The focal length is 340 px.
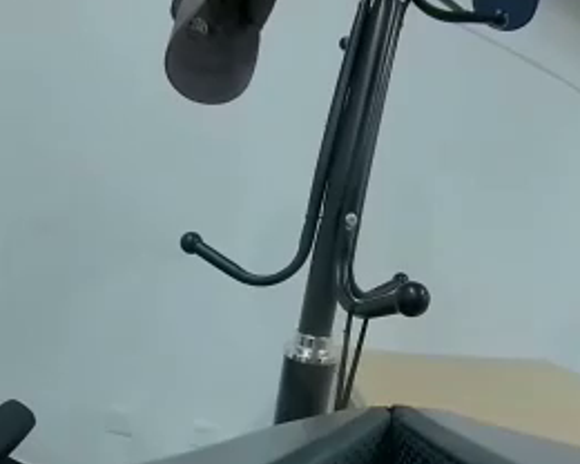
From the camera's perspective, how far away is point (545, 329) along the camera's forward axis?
4.088 feet

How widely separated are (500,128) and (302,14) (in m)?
0.95

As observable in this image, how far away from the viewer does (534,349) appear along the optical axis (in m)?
1.24

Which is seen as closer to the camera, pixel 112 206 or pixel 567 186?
pixel 112 206

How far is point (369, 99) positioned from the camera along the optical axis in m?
0.31

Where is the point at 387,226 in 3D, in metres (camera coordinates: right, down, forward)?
(0.347, -0.022, 1.186)

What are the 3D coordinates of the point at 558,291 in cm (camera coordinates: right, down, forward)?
(126.3, 28.8, 125.7)

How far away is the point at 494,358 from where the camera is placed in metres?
1.20

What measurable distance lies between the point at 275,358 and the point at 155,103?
937 millimetres

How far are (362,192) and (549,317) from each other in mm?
1547

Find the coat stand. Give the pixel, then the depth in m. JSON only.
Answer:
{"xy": [344, 168], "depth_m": 0.305}

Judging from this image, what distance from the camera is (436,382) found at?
2.908ft

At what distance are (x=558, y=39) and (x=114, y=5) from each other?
208.3cm

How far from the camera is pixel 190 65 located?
35.8 cm

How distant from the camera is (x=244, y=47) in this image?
1.361 feet

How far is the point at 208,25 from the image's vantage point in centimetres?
40.6

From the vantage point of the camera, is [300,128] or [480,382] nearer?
[480,382]

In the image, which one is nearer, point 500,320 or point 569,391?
point 569,391
